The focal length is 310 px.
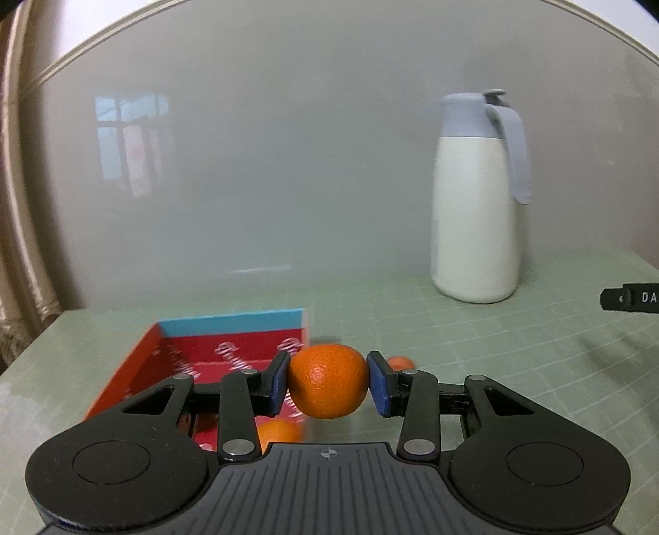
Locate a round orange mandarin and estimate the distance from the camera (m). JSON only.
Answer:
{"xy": [328, 380], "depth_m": 0.122}

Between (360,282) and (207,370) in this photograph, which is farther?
(360,282)

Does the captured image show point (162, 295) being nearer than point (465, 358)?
No

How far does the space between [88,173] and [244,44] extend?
366 mm

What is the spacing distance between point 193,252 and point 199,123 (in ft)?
0.70

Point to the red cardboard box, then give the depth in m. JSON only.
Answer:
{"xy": [231, 350], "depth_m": 0.305}

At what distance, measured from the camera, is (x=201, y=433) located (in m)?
0.22

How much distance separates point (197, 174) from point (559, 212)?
63.0 centimetres

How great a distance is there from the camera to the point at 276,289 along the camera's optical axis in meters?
0.49

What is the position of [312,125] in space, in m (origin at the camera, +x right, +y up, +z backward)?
(-0.023, 0.230, -0.404)

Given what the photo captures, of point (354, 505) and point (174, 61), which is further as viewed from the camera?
point (174, 61)

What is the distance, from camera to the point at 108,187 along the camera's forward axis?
1.420 ft

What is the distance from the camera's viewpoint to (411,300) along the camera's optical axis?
1.312 feet

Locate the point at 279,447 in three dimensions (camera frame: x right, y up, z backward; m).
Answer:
(-0.011, -0.036, -0.061)

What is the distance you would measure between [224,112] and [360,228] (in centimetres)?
27.8

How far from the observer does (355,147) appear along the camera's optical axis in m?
0.41

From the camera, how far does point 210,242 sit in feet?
1.56

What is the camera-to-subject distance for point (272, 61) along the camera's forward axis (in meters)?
0.36

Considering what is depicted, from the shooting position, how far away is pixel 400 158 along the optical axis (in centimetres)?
42.0
